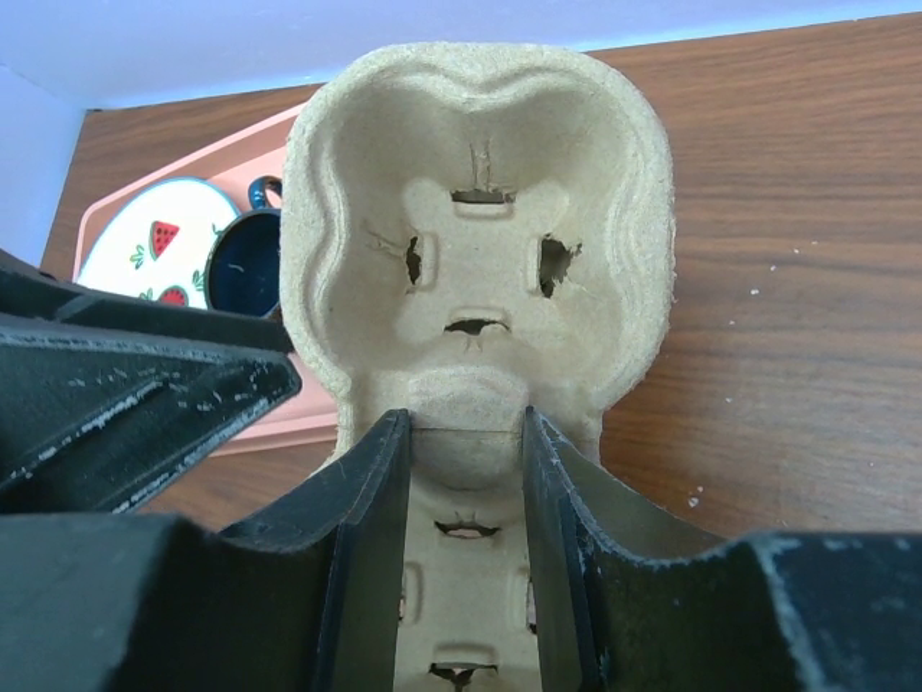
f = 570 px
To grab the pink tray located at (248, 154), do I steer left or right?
left
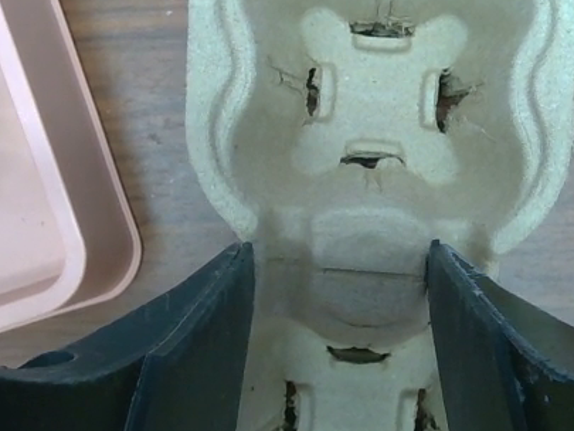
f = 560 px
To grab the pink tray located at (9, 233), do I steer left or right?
left
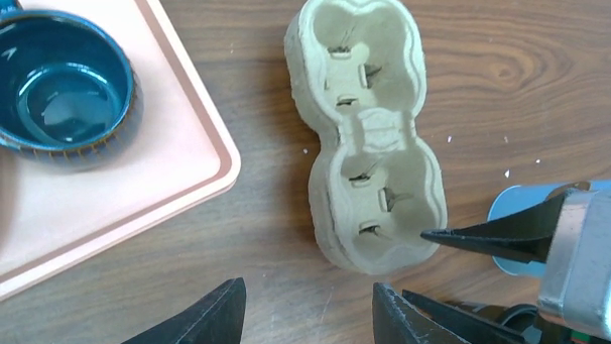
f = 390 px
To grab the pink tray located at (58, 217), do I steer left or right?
left
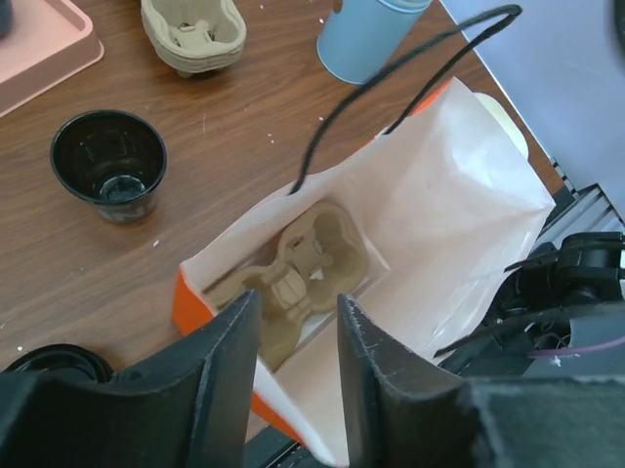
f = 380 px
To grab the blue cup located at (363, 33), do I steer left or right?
right
